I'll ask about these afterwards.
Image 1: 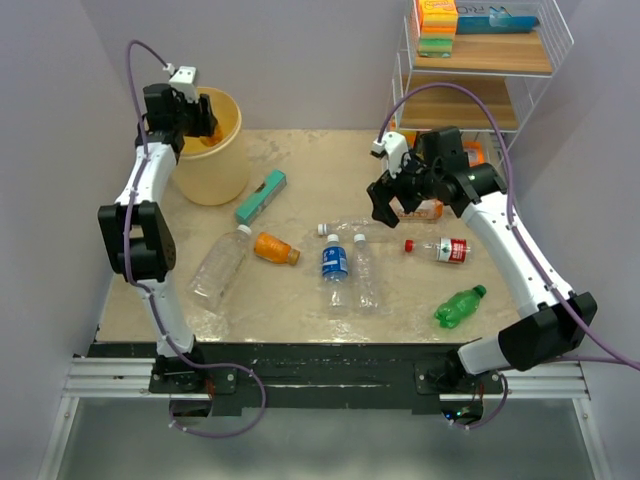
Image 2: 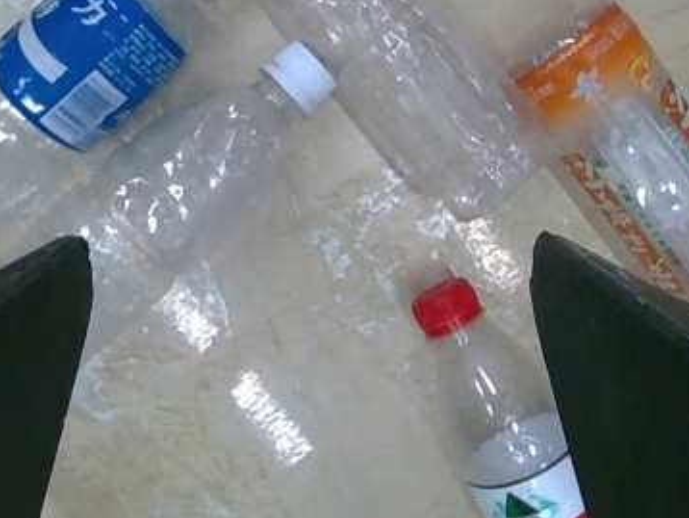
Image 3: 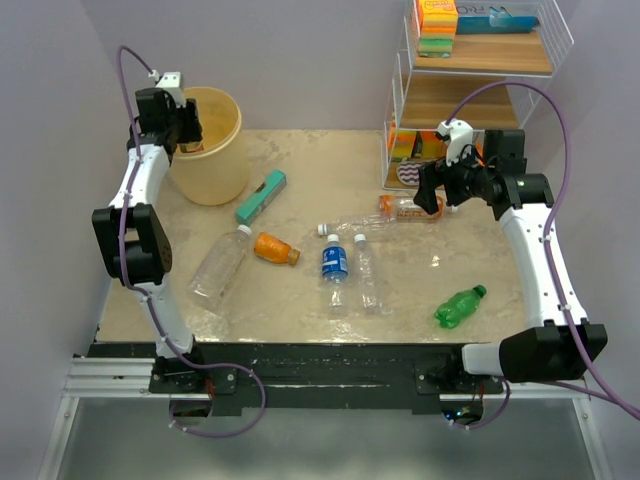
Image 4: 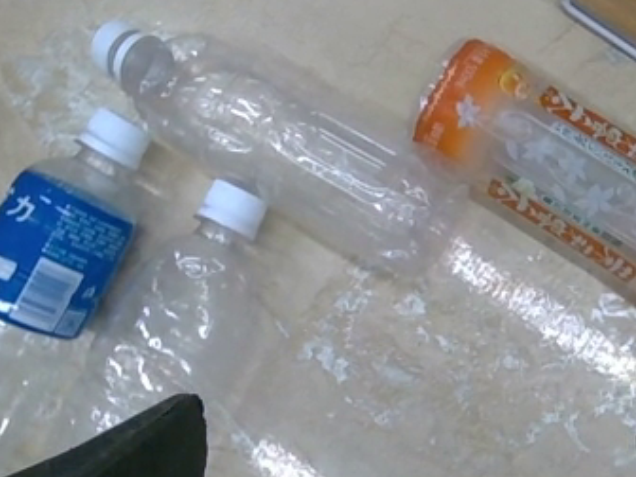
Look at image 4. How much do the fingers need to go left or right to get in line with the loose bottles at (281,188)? 7.0 cm to the left
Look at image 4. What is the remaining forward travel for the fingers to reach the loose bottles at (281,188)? 19.8 cm
